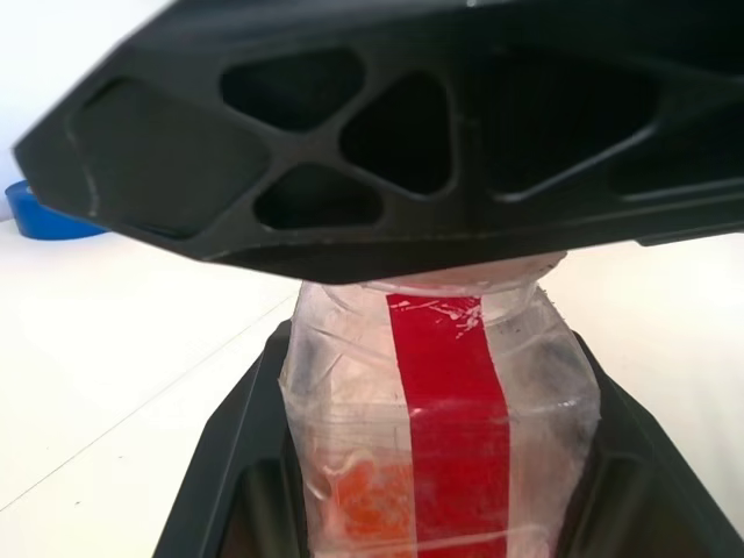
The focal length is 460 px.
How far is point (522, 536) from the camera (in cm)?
6.3
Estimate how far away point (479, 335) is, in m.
0.061
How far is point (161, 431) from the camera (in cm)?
24.6
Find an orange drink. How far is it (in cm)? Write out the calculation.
Location: (366, 507)
Edges: (292, 435), (599, 400)
Apparent size = √((599 - 292)² + (435 - 400)²) = 309 px
Physical size ≈ 4.2 cm
Distance = focal length × physical size / apparent size = 460 × 4.2 / 309 = 6.3 cm
